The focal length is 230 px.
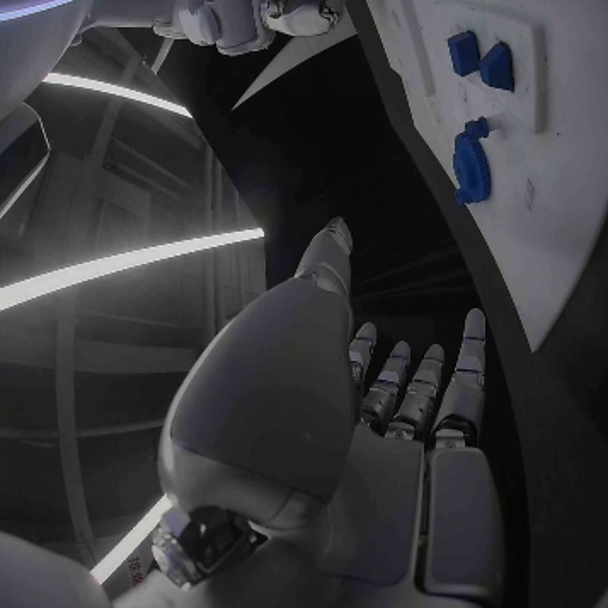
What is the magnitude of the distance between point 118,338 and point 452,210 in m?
2.525

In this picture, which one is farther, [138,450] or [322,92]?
[138,450]

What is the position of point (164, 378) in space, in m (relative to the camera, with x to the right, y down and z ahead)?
(-1.473, 0.658, 2.154)

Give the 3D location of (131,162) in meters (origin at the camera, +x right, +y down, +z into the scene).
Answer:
(-2.051, -1.308, 2.073)

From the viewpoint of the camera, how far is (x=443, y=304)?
0.885m

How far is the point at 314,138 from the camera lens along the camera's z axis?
134.0cm

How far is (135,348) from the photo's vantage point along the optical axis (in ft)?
5.489

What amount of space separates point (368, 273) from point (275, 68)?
117.0 cm

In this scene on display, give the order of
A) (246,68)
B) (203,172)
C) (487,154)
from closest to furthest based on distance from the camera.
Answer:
(487,154)
(246,68)
(203,172)

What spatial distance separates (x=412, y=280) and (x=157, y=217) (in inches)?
108.88

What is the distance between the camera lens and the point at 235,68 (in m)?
1.100

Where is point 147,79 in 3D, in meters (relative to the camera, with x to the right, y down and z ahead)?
(-1.938, -2.172, 1.887)

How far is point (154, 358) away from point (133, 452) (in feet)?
3.131

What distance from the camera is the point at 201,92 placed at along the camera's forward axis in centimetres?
119.3

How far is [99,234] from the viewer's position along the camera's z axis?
1748 millimetres

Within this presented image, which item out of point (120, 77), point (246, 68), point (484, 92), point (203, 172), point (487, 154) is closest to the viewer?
point (484, 92)

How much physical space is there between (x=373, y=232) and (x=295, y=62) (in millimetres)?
967

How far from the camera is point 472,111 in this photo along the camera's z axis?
13.8 cm

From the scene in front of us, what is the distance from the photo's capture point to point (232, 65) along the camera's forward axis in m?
1.085

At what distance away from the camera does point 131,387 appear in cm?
185.2

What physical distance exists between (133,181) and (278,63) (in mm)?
2132

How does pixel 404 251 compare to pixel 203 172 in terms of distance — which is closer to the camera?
pixel 404 251

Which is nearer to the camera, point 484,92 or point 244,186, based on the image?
point 484,92
